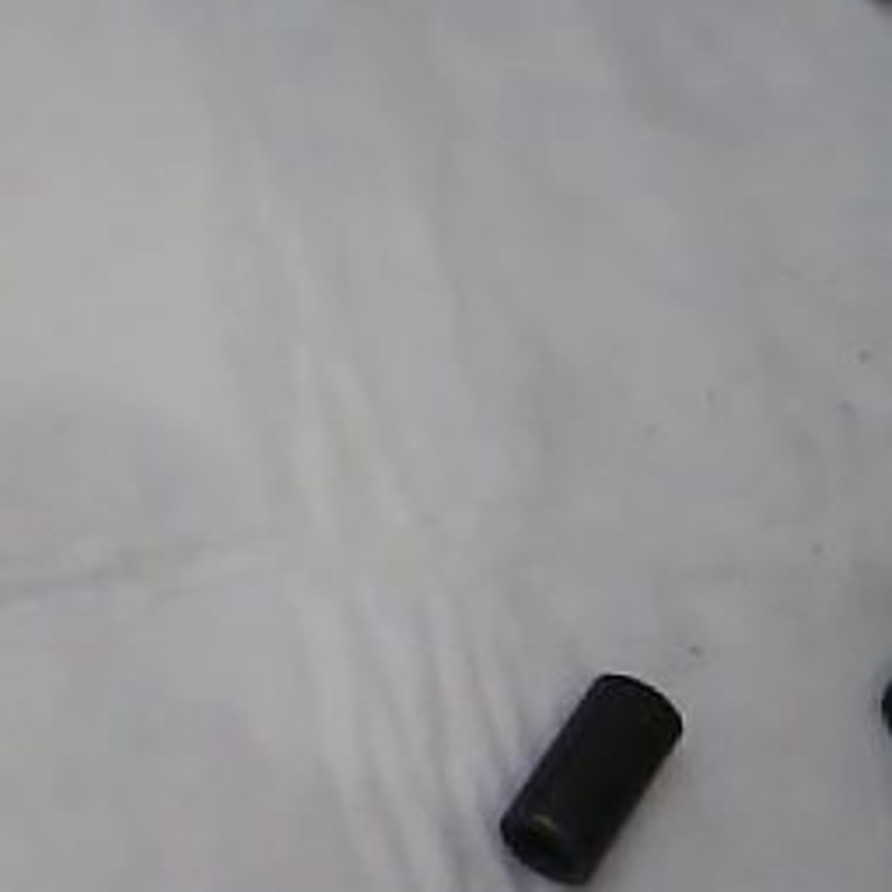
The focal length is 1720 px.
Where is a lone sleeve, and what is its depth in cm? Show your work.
Position in the image: (592, 781)
Endpoints: (533, 868), (648, 688)
Apparent size = √((648 - 533)² + (868 - 688)²) = 214 px
Real size ≈ 3.6 cm
Distance from the camera = focal length · real size / apparent size = 1720 · 3.6 / 214 = 28.9 cm
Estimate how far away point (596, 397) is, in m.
0.334
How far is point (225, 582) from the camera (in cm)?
30.2
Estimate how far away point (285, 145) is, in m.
0.344
